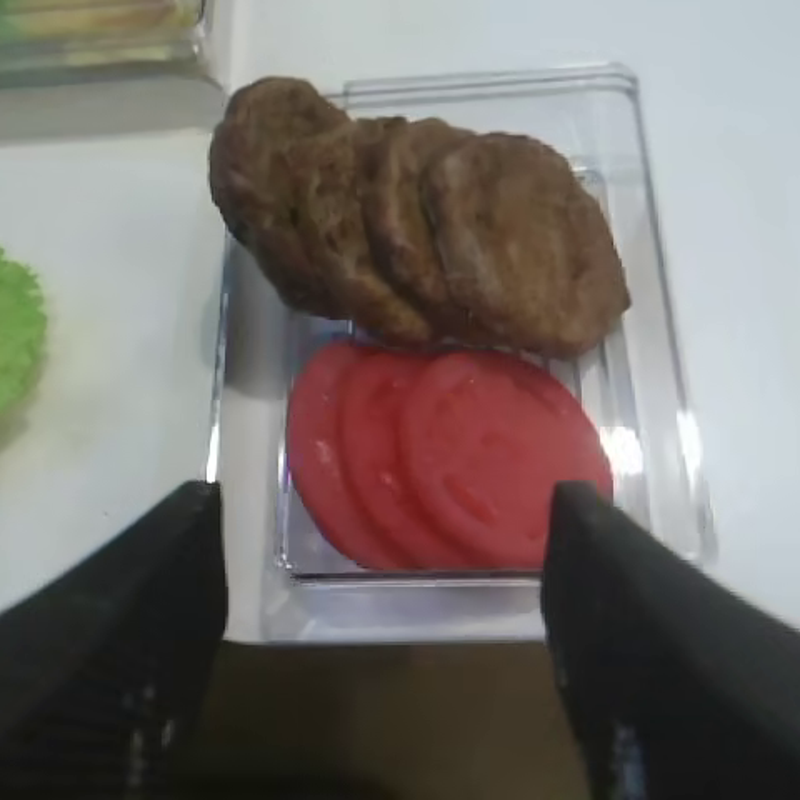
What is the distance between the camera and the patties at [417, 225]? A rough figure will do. Approx. 0.28 metres
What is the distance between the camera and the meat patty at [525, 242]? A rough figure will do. Approx. 0.29 metres
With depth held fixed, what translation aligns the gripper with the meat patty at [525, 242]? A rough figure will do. Right: 0.05 metres; up: 0.01 metres
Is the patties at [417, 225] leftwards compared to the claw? No
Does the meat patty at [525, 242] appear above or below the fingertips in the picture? Above
